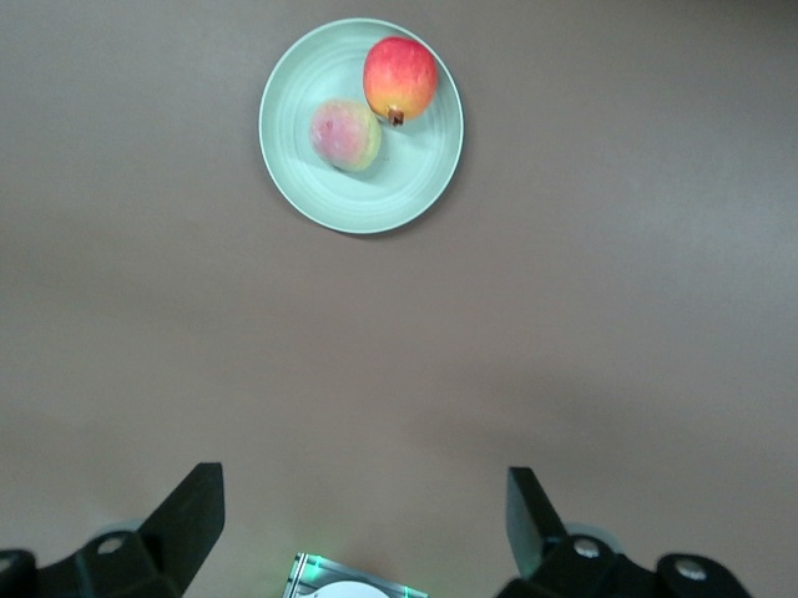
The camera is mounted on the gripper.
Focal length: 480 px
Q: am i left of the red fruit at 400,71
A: Yes
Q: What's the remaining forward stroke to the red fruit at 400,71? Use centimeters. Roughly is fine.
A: About 34 centimetres, forward only.
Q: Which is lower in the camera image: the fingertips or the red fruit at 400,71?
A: The fingertips are lower in the camera image.
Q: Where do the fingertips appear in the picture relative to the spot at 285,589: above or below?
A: In the picture, the fingertips are above the spot at 285,589.
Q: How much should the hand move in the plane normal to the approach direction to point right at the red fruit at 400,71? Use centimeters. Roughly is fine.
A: Move the gripper 1 centimetre to the right and 25 centimetres up.
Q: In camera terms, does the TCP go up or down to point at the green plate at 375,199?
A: Up, as the camera sees it.
